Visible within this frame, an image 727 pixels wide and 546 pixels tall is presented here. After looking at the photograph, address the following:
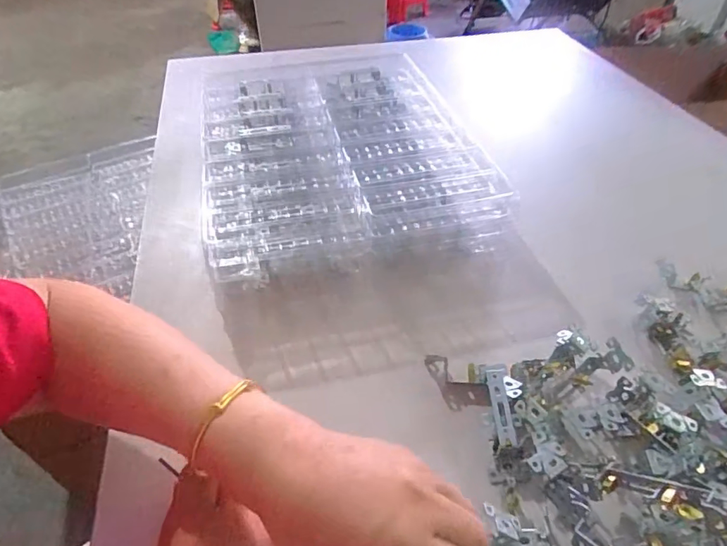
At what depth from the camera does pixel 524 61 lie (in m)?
1.158

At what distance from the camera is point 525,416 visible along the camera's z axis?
38.1cm

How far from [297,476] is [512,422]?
0.209 m

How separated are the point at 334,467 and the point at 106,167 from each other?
97.2cm

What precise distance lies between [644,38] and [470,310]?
255.3 cm

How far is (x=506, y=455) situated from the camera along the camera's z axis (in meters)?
0.383

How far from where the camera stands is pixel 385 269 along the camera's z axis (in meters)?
0.552

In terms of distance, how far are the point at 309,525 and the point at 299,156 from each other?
0.480m

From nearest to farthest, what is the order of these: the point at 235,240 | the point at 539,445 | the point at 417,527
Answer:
the point at 417,527, the point at 539,445, the point at 235,240

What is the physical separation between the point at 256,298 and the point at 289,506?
0.308 meters

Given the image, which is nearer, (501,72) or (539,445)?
(539,445)

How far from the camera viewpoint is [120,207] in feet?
3.031

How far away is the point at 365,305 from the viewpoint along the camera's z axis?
0.517m

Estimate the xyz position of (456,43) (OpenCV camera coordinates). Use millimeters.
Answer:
(227, -562, 1151)

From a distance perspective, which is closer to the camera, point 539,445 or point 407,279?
point 539,445

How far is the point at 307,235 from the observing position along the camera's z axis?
513 mm

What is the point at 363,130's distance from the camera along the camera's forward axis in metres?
0.671

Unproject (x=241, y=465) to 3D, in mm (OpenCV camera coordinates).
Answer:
(-67, 105, 256)

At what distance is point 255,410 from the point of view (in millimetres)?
280

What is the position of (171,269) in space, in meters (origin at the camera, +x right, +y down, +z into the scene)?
(-0.228, -0.005, 0.559)

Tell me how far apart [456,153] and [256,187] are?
0.261 m

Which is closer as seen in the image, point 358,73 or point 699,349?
point 699,349

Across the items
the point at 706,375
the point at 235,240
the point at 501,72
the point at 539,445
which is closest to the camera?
the point at 539,445
